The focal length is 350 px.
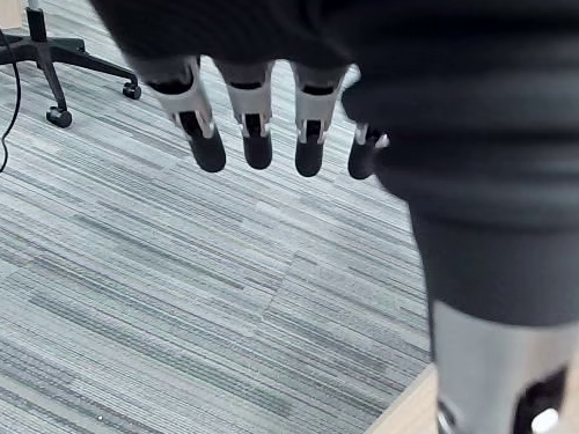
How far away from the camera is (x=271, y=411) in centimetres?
63.3

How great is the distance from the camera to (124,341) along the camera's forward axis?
68.2 centimetres

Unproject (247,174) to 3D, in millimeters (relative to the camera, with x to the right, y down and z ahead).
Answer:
(-142, -145, 1194)

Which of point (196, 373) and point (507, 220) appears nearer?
point (507, 220)

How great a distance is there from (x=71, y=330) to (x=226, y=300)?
0.30 m

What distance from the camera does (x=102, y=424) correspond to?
0.57m

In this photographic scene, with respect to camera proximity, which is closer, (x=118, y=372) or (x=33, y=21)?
(x=118, y=372)

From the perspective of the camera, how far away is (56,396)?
588 millimetres

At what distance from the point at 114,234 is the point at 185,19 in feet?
3.00

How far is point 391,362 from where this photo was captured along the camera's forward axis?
0.77 meters

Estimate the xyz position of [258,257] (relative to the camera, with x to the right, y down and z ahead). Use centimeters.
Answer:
(-8.1, 10.6, 91.7)

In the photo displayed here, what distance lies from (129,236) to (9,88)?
30.62 inches

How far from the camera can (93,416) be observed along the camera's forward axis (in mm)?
576

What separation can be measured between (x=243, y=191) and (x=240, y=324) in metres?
0.48

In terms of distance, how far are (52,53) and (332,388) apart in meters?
1.30

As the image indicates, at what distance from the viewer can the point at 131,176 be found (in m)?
1.05

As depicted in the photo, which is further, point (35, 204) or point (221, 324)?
point (35, 204)

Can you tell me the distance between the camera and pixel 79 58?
1.24 meters

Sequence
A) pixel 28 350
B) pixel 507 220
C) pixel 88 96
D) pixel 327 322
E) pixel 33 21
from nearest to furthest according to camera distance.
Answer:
1. pixel 507 220
2. pixel 28 350
3. pixel 327 322
4. pixel 33 21
5. pixel 88 96

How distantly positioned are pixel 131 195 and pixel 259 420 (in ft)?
2.23

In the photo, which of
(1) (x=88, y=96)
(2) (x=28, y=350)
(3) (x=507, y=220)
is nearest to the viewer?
(3) (x=507, y=220)

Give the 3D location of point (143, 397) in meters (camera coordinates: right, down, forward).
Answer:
(-0.255, 0.315, 0.611)

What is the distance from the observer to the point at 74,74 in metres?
1.45
